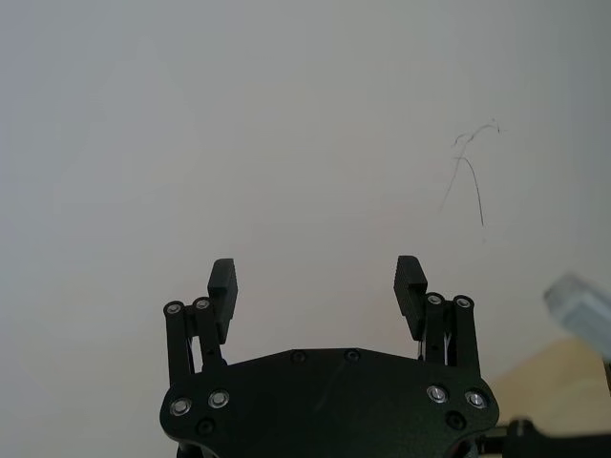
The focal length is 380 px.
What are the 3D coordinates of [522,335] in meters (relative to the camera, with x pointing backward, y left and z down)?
(-0.590, -0.341, 0.177)

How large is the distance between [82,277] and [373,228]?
1.117 feet

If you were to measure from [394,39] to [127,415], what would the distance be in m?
0.569

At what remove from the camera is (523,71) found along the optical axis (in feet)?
2.051

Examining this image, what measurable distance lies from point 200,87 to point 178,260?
0.195 meters

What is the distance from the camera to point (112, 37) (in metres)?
0.389

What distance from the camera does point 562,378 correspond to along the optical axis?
24.20 inches

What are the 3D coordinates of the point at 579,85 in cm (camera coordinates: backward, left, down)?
(-67.7, -49.6, -25.1)

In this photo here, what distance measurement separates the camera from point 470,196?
564 mm

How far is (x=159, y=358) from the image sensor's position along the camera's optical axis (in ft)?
1.290

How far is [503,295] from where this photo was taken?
1.893 feet

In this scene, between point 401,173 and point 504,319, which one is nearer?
point 401,173

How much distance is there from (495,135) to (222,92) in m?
0.425

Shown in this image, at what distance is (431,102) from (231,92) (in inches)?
11.60

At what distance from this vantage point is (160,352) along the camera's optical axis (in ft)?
1.292

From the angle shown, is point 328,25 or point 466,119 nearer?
point 328,25

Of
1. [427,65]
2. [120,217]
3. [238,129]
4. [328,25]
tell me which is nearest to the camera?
[120,217]

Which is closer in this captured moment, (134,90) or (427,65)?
(134,90)

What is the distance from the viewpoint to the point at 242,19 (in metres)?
0.446

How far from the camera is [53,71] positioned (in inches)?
14.52

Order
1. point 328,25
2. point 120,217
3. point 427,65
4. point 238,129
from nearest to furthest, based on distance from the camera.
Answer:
point 120,217 → point 238,129 → point 328,25 → point 427,65

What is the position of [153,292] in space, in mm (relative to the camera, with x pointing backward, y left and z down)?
(-394, 162, 73)

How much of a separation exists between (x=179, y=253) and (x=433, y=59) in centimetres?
45.3
